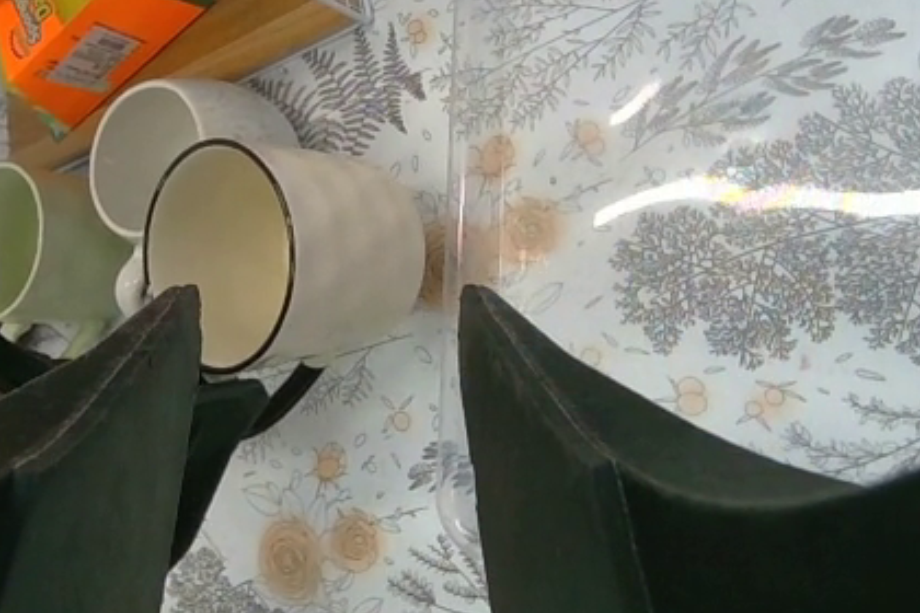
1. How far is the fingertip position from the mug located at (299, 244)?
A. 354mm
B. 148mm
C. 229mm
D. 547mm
B
